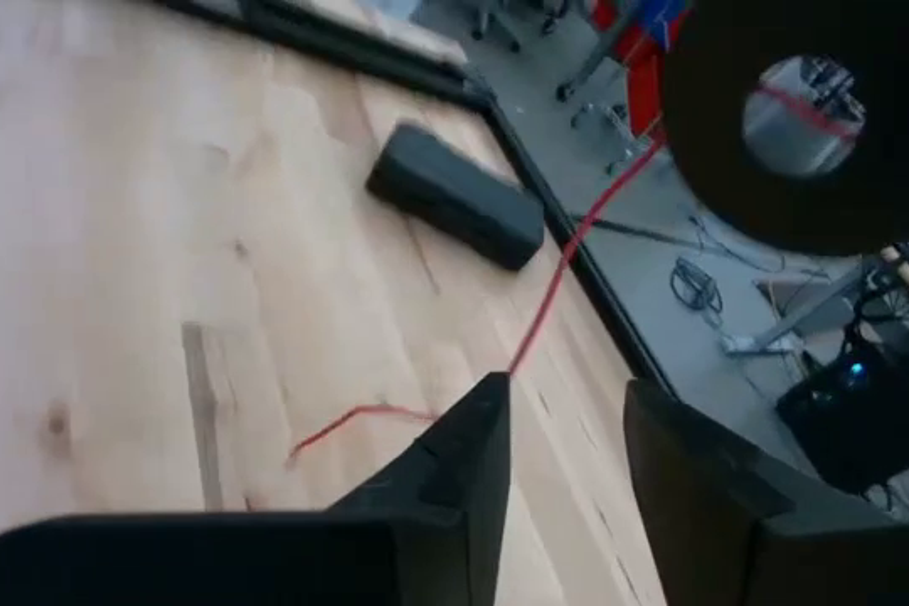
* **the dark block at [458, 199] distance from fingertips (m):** 0.37
